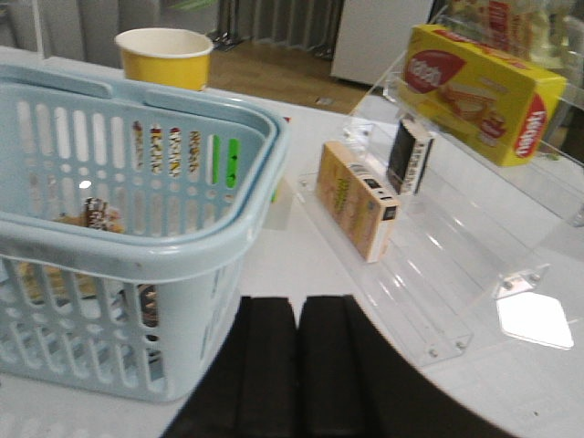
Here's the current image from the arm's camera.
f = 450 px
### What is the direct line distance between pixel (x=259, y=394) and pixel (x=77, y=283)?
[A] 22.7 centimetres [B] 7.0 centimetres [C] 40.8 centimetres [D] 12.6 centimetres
A

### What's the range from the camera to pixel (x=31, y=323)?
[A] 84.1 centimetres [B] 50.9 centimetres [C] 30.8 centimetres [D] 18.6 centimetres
C

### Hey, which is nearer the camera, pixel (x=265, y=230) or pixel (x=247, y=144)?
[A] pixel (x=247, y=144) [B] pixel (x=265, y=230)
A

